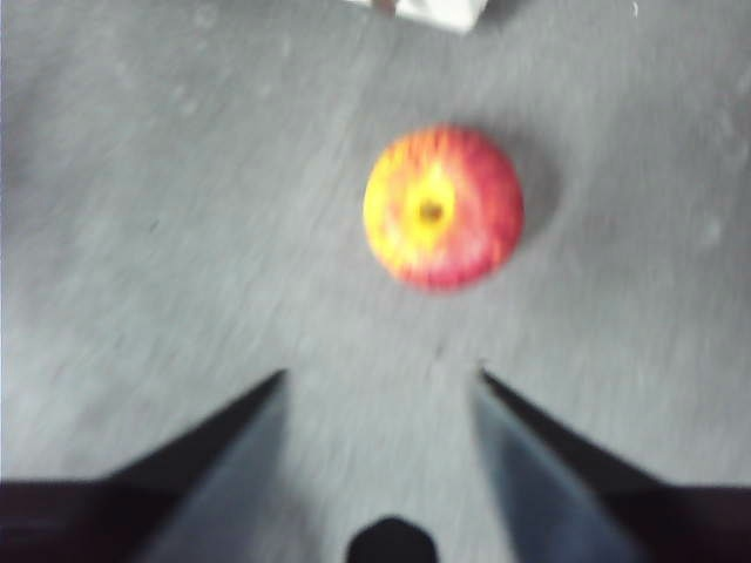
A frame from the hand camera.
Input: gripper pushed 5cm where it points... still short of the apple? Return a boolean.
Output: True
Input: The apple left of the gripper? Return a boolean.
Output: False
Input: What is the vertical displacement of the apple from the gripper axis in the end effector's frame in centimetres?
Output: Up: 2.2cm.
